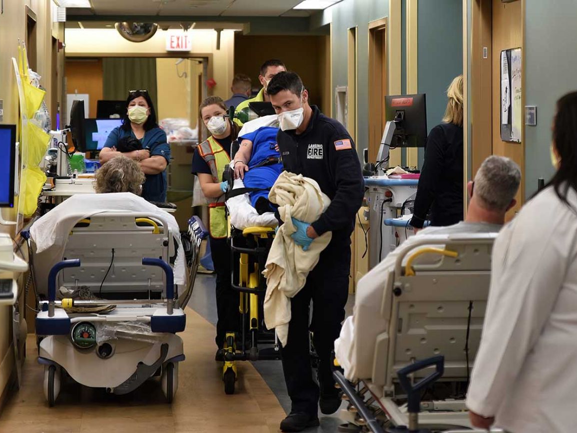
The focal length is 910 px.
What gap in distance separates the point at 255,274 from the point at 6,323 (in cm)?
134

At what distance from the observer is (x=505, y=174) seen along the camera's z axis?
2649mm

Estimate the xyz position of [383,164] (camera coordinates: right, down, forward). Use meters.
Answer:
(0.77, -0.42, 7.39)

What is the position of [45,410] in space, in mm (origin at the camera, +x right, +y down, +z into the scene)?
(-1216, 972, 4577)

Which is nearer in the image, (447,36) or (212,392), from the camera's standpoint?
(212,392)

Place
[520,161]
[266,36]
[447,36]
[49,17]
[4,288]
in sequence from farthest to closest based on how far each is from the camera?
[266,36] → [49,17] → [447,36] → [520,161] → [4,288]

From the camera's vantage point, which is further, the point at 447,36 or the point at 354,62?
the point at 354,62

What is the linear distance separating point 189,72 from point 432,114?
22.2 feet

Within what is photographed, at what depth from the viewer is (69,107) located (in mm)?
11771

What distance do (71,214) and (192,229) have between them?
0.71 m

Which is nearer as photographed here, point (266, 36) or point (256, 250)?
point (256, 250)

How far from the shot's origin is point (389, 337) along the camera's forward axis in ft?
9.15

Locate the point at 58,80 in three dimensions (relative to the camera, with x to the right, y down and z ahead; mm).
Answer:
(-2620, -1550, 10396)

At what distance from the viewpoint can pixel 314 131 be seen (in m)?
4.15

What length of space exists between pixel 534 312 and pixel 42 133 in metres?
4.09

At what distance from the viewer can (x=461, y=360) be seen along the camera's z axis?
115 inches

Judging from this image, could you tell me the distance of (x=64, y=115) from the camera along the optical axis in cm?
1166

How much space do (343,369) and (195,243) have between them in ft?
6.14

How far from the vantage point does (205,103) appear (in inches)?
224

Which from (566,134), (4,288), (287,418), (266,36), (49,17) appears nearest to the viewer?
(566,134)

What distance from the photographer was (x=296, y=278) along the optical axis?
4055 millimetres

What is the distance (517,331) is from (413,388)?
526 mm

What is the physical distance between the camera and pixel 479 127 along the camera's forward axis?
212 inches
